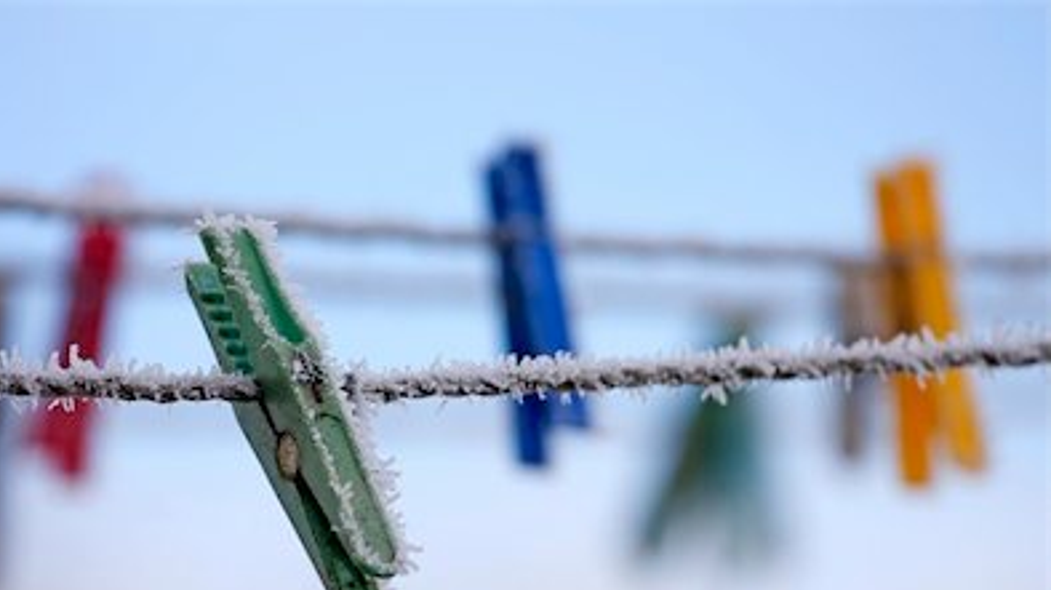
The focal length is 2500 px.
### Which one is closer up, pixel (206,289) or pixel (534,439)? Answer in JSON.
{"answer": "pixel (206,289)"}

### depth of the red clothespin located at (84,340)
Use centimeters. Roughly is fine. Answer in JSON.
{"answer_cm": 65}

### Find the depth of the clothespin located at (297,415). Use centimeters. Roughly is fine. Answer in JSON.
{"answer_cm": 40}

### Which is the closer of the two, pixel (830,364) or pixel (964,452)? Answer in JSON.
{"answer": "pixel (830,364)"}

